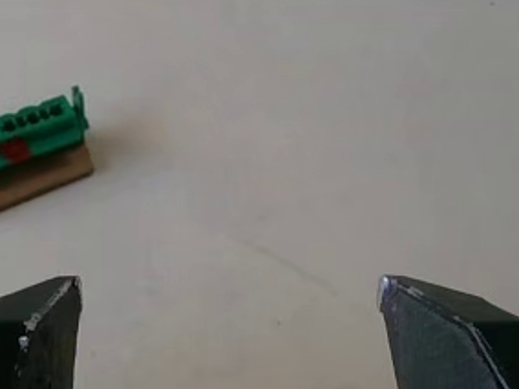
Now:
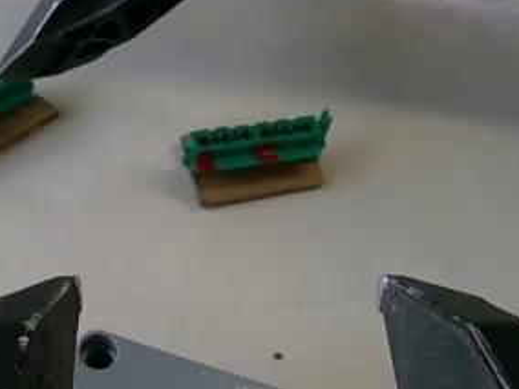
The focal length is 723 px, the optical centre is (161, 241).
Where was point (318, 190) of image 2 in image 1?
[91, 179]
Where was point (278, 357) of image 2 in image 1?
hidden
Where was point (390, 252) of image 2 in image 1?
[180, 232]
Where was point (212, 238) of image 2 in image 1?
out of view
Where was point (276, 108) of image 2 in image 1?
[35, 94]
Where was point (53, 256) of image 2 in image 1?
out of view
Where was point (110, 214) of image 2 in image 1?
out of view
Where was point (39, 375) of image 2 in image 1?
on the gripper
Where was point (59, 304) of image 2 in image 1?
on the gripper
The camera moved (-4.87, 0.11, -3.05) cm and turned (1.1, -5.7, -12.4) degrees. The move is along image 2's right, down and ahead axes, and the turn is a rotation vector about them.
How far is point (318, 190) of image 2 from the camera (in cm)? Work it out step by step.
Same point in image 1: (91, 179)
Lens distortion: small
Corrected for the turn = (91, 179) rotated by (-1.1, 5.7, 12.4) degrees = (176, 187)
Parallax in x = 176 - 318 = -142 px
Pixels from centre = 176 - 161 = 15 px
Depth = (focal length · move right - pixels from centre · move ahead) / parallax = (723 · (-4.87) - 15 · (-3.05)) / (-142) = (-3521.01 - (-45.75)) / (-142) = -3475.26 / (-142) = 24.5 cm
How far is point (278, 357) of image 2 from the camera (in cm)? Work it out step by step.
Same point in image 1: hidden, so can't triangulate
Estimated depth ≈ 21.0 cm
